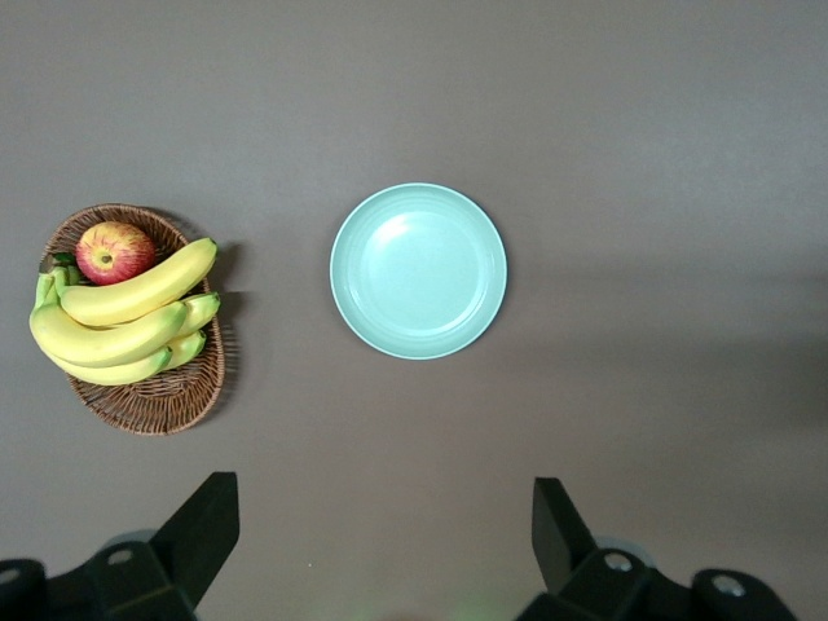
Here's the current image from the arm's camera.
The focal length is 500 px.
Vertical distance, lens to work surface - 58.5 cm
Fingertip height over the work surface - 43.7 cm
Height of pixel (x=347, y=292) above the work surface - 1.8 cm
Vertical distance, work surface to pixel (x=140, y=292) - 8.3 cm
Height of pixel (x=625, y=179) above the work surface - 0.0 cm
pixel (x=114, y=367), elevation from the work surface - 8.7 cm
